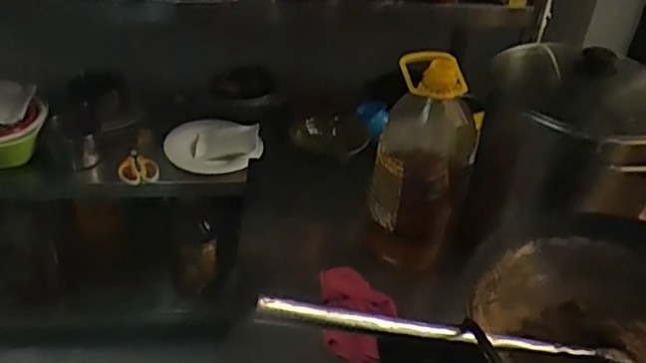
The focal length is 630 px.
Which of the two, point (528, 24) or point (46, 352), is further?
point (46, 352)

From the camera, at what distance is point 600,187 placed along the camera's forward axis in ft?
3.162

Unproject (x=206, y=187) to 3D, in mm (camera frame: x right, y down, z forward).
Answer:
(-293, 16, 1583)

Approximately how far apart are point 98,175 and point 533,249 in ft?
3.551

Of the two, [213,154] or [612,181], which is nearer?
[612,181]

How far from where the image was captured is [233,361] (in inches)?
70.11

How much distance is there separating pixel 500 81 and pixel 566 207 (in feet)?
0.831

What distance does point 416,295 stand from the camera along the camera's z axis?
1163 mm

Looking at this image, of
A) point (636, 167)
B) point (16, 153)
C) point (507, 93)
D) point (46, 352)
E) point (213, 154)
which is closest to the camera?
point (636, 167)

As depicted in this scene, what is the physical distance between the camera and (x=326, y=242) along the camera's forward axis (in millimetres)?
1577

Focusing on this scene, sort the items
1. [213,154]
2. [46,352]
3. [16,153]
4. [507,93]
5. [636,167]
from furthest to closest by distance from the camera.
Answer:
[46,352] → [213,154] → [16,153] → [507,93] → [636,167]

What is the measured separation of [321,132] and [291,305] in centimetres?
120.2

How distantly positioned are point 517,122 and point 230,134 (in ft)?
2.431

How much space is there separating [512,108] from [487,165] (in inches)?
4.36

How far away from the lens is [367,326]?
511 millimetres

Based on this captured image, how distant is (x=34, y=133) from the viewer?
1.288 metres

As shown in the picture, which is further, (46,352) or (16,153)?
(46,352)

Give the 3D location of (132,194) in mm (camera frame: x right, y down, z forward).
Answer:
(-463, 33, 1519)

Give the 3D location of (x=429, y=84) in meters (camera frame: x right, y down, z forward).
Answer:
(0.160, -0.147, 0.946)

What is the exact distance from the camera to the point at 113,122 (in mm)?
1507

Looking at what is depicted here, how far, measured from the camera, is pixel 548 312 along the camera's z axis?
0.745 metres

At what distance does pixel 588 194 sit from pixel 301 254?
0.803m

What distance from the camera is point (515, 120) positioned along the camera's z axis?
1.117 m
